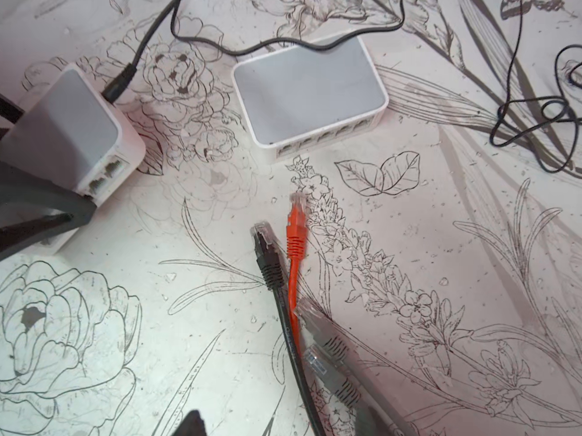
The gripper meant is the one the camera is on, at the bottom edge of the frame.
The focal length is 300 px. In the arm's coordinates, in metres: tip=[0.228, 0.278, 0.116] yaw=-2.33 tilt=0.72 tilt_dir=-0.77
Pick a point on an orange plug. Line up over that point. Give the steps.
Orange plug: at (295, 216)
Spot straight below the gripper: (274, 381)
Error right in the image: about 0.014 m
Error up in the image: about 0.101 m
Image right, in the arm's axes = (cos(yaw), sin(yaw)) = (cos(-2.33), sin(-2.33)) = (-0.688, -0.725)
Image up, in the arm's axes = (-sin(yaw), cos(yaw)) = (0.725, -0.688)
Move = error right * image right + error up * image up = 0.014 * (-0.688, -0.725) + 0.101 * (0.725, -0.688) = (0.064, -0.080) m
Goal = tip + move = (0.228, 0.278) + (0.064, -0.080) = (0.292, 0.198) m
Length of the move = sqrt(0.064^2 + (-0.080)^2) = 0.102 m
Lined up before moving (within 0.02 m)? 0.102 >= 0.02, so no
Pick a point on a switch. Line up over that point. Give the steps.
Switch: at (68, 129)
Spot straight below the gripper: (274, 381)
Error right in the image: about -0.128 m
Error up in the image: about 0.143 m
Image right, in the arm's axes = (cos(yaw), sin(yaw)) = (cos(-2.33), sin(-2.33)) = (-0.688, -0.725)
Image up, in the arm's axes = (-sin(yaw), cos(yaw)) = (0.725, -0.688)
Move = error right * image right + error up * image up = -0.128 * (-0.688, -0.725) + 0.143 * (0.725, -0.688) = (0.192, -0.006) m
Goal = tip + move = (0.228, 0.278) + (0.192, -0.006) = (0.420, 0.272) m
Length of the move = sqrt(0.192^2 + (-0.006)^2) = 0.192 m
Lined up before moving (within 0.02 m)? 0.192 >= 0.02, so no
